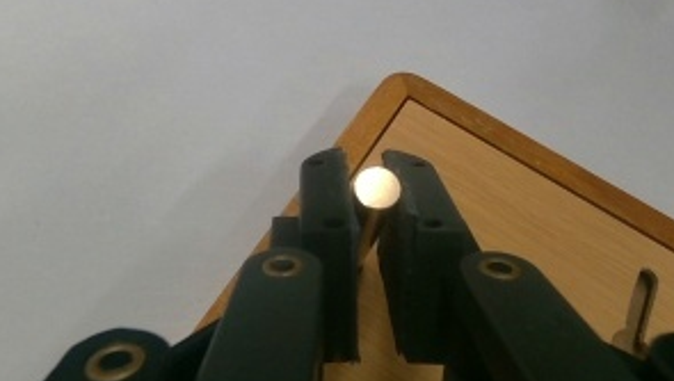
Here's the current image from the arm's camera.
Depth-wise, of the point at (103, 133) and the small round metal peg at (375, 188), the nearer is the small round metal peg at (375, 188).
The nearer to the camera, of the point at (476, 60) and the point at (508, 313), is the point at (508, 313).
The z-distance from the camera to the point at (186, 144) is 0.146 m.
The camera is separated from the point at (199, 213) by 0.137 m.
